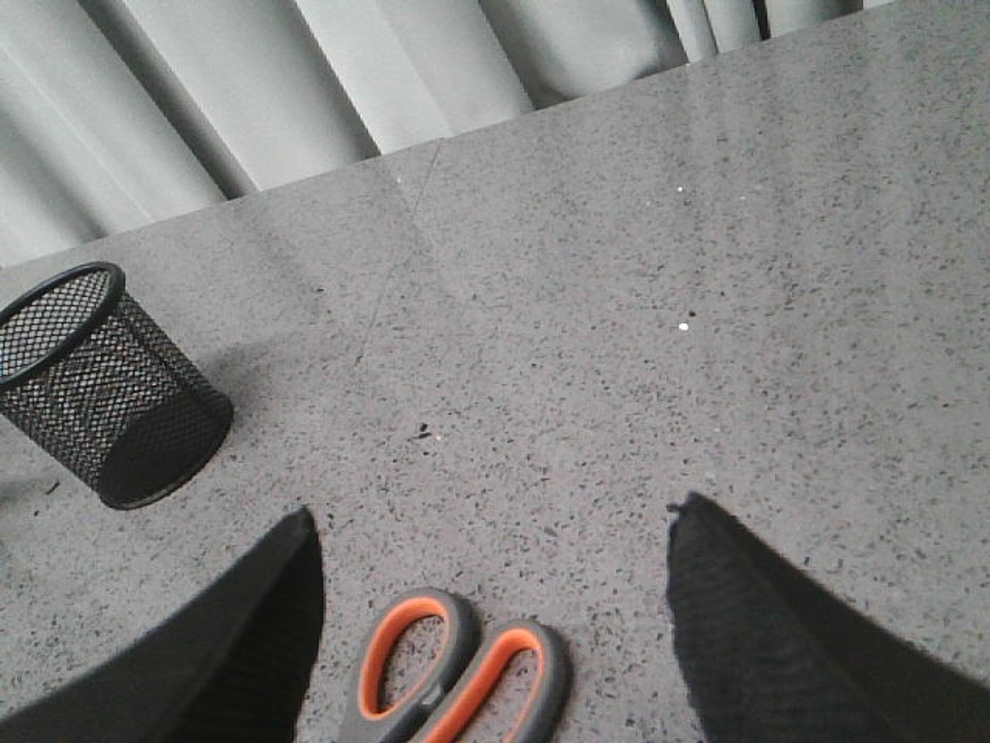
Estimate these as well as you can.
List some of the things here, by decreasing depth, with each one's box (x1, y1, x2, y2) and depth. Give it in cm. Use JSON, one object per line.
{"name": "black mesh pen holder", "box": [0, 263, 232, 509], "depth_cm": 36.5}
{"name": "gray and orange scissors", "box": [339, 588, 571, 743], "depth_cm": 25.0}

